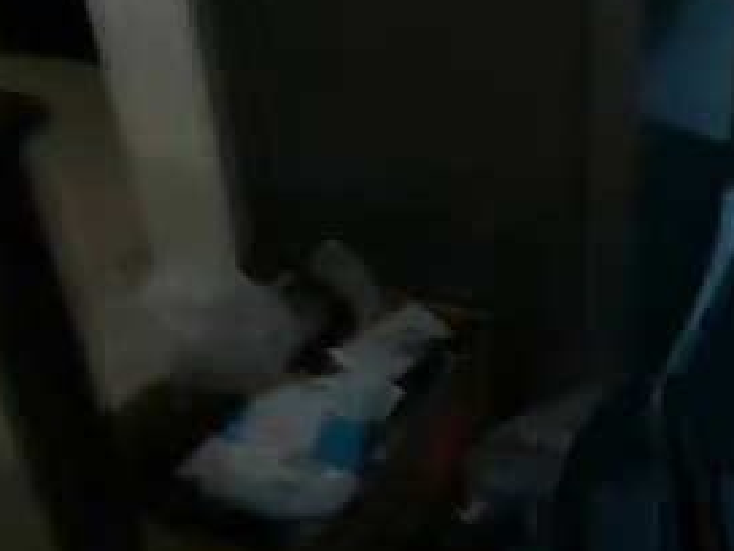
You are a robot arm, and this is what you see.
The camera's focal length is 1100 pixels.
Distance, the spot at pixel (592,233) to the spot at pixel (17,287)? Measure in cm.
Answer:
66.4 cm
The spot at pixel (25,376) and the spot at pixel (217,430): distance? Measure in cm.
Answer:
53.4 cm
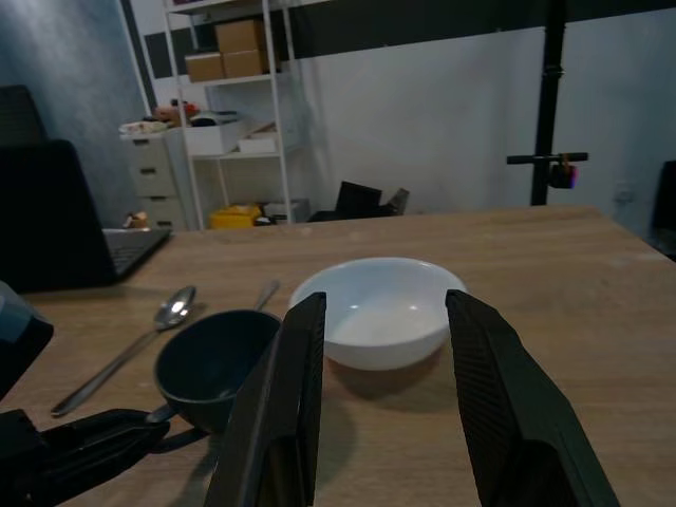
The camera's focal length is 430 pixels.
Distance, the spot at pixel (194,375) to the spot at pixel (548,382)? Measure in cm.
Answer:
29.9 cm
The spot at pixel (511,290) and the spot at pixel (649,430): distance? Measure in cm.
Answer:
18.5 cm
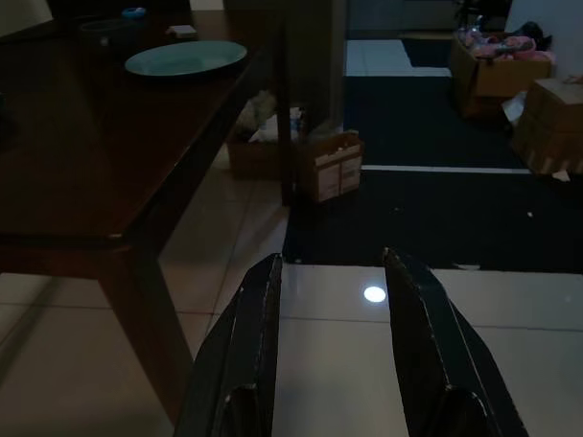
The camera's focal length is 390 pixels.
Distance, the spot at pixel (42,44) to the spot at pixel (403,385)? Measure in cm.
Answer:
107.7 cm
The spot at pixel (435,281) and the spot at pixel (423,310): distance? Measure in cm.
Answer:
1.4 cm
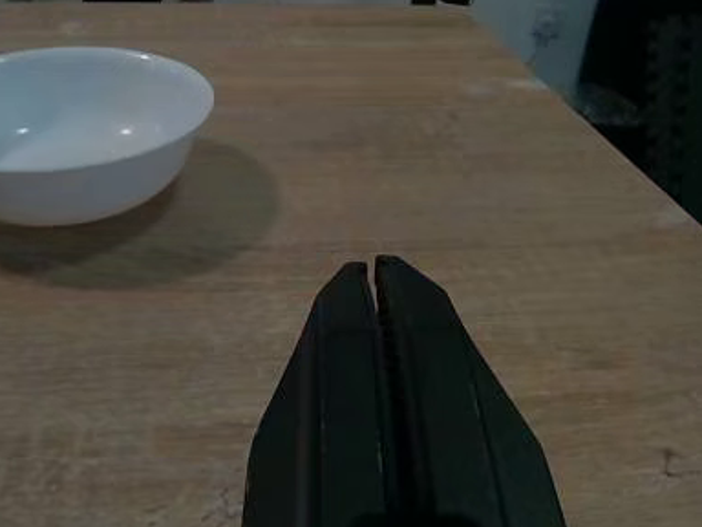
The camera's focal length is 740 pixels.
Distance, the spot at pixel (161,75) to the spot at pixel (446,236)? Measure in cm.
Answer:
17.1 cm
The spot at pixel (335,227) and the spot at pixel (119,295): distance? Measure in cm.
Answer:
10.6 cm
